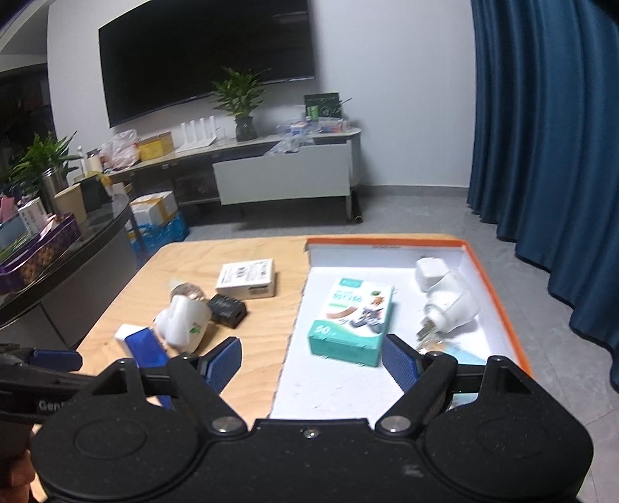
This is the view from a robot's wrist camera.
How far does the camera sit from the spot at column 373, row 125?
Close to 145.9 cm.

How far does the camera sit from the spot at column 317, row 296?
Close to 37.2 cm.

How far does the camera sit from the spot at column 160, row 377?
Close to 8.0 cm.

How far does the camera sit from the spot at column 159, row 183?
Close to 136.7 cm.

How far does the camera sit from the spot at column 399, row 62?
Close to 121.2 cm.

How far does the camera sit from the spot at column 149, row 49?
Close to 112.9 cm.

